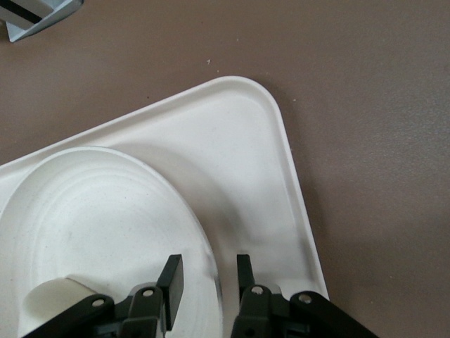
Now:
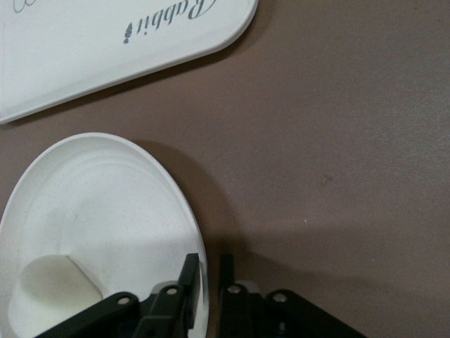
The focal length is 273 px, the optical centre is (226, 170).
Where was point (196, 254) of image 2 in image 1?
on the gripper
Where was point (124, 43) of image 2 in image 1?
out of view
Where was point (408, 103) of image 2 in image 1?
out of view
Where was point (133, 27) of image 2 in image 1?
out of view
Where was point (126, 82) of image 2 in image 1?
out of view
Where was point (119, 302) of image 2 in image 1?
on the gripper
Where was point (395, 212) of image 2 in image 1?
out of view
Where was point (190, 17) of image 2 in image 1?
out of view
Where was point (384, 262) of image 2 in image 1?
out of view
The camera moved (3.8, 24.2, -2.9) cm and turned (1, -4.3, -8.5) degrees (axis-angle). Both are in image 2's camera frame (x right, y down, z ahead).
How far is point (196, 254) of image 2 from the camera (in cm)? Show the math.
In image 1: it moves with the camera, so can't triangulate
Depth ≈ 16.1 cm
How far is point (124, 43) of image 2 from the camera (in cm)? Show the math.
In image 1: out of view, so can't triangulate
Depth ≈ 21.0 cm
